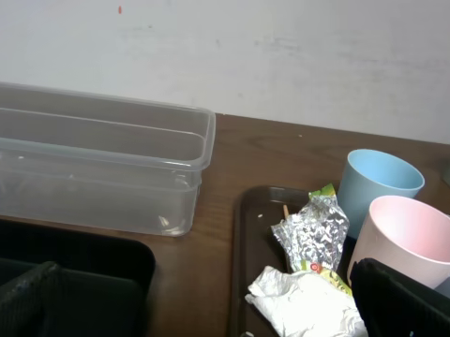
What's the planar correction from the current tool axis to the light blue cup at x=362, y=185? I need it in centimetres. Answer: 15.1 cm right / 7.5 cm down
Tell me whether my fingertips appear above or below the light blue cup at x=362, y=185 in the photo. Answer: Below
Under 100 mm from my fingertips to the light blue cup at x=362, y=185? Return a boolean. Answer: False
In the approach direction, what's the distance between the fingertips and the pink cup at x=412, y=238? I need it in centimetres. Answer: 14.5 cm
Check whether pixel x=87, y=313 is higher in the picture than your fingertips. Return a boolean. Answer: False
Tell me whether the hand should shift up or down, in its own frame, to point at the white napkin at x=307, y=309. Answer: Down
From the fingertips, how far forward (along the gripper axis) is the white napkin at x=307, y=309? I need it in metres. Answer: 0.087 m
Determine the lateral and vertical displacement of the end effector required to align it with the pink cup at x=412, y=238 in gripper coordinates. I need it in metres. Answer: 0.181 m right / 0.102 m down
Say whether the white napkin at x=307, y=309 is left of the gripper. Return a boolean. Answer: False
